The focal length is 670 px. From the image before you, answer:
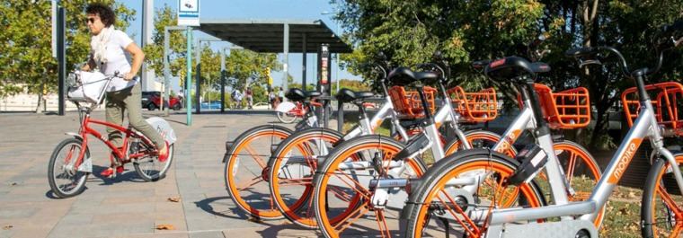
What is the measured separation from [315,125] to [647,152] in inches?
93.5

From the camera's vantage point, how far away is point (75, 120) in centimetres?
1970

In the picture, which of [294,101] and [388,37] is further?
[388,37]

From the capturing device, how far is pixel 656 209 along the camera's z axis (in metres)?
3.51

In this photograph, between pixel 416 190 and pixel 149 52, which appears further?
pixel 149 52

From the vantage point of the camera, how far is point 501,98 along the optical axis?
15773 mm

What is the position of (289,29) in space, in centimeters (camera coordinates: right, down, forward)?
(-190, -330, 2445)

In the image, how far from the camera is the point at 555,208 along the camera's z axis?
10.1ft

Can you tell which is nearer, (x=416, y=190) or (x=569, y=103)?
(x=416, y=190)

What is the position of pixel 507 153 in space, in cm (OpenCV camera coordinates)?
(103, 21, 412)

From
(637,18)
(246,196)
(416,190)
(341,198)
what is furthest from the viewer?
(637,18)

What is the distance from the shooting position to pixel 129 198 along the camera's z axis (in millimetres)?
5809

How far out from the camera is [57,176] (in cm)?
565

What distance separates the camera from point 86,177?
19.6 feet

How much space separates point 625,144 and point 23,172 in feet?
21.3

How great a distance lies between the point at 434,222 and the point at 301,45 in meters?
26.7

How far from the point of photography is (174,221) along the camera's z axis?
486cm

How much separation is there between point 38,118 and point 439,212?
21.9 meters

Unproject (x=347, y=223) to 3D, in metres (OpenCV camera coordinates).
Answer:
(0.04, 0.68, 4.35)

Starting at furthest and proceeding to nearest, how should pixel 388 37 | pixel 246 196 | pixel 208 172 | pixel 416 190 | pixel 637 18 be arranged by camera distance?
pixel 388 37, pixel 637 18, pixel 208 172, pixel 246 196, pixel 416 190

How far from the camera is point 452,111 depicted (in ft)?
15.6

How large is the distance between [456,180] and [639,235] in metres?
2.16

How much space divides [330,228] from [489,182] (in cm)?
96
